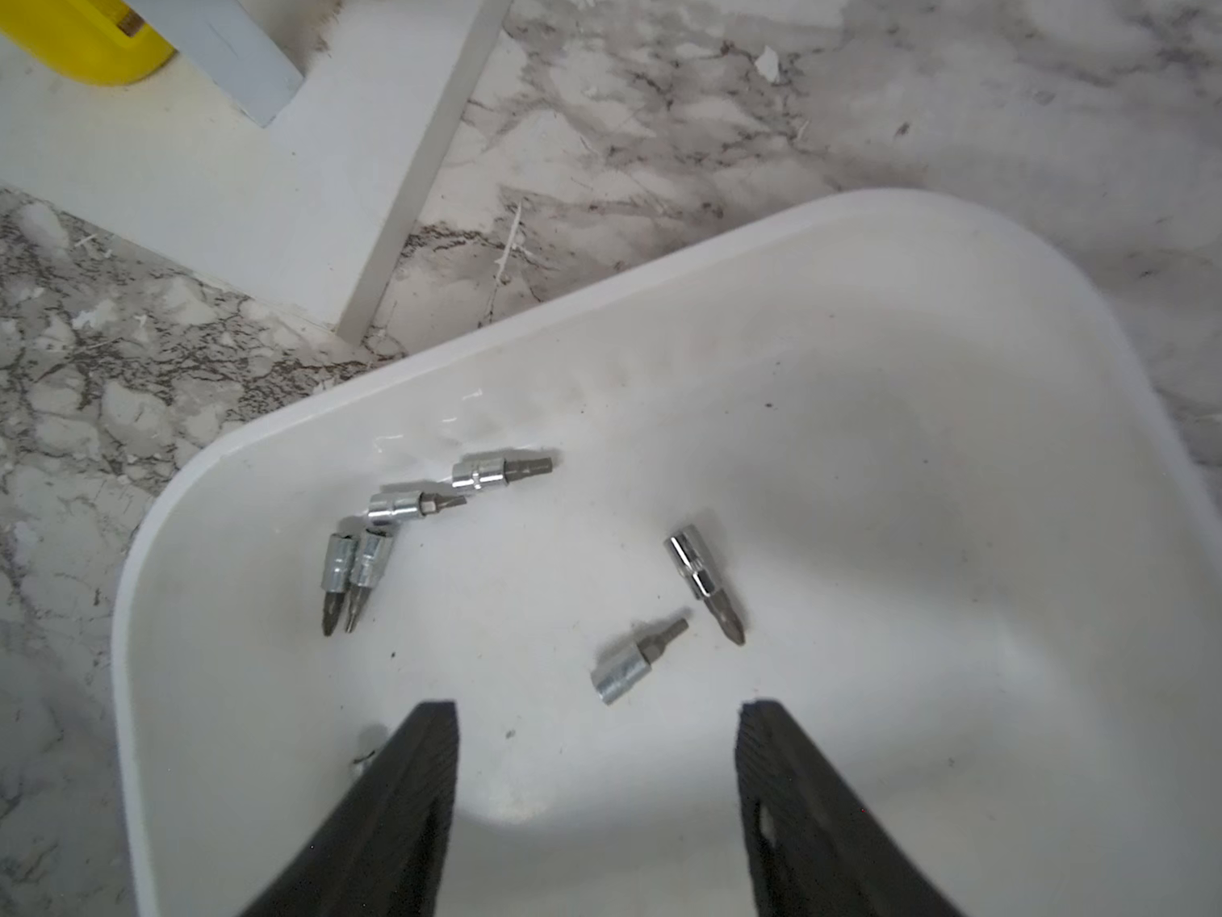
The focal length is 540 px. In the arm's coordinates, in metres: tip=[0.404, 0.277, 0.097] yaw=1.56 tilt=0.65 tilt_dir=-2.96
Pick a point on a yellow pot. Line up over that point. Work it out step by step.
Yellow pot: at (48, 15)
Going straight down, the gripper lands at: (622, 643)
Offset right in the image ≈ -0.193 m
Offset up in the image ≈ 0.193 m
Image right, in the arm's axes = (cos(yaw), sin(yaw)) = (cos(1.56), sin(1.56)) = (0.011, 1.000)
Image up, in the arm's axes = (-sin(yaw), cos(yaw)) = (-1.000, 0.011)
Move = offset right × image right + offset up × image up = -0.193 × (0.011, 1.000) + 0.193 × (-1.000, 0.011) = (-0.195, -0.191) m
Target = tip + move = (0.404, 0.277) + (-0.195, -0.191) = (0.209, 0.086) m
Length of the move = √((-0.195)² + (-0.191)²) = 0.273 m
Lined up before the move (within 0.02 m)? 0.273 ≥ 0.02, so no
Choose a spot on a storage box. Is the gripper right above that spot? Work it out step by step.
Storage box: at (225, 467)
Going straight down, the gripper lands at: (622, 643)
Offset right in the image ≈ -0.101 m
Offset up in the image ≈ 0.048 m
Image right, in the arm's axes = (cos(yaw), sin(yaw)) = (cos(1.56), sin(1.56)) = (0.011, 1.000)
Image up, in the arm's axes = (-sin(yaw), cos(yaw)) = (-1.000, 0.011)
Move = offset right × image right + offset up × image up = -0.101 × (0.011, 1.000) + 0.048 × (-1.000, 0.011) = (-0.049, -0.100) m
Target = tip + move = (0.404, 0.277) + (-0.049, -0.100) = (0.355, 0.177) m
Length of the move = √((-0.049)² + (-0.100)²) = 0.111 m
Lined up (within 0.02 m)? 0.111 ≥ 0.02, so no
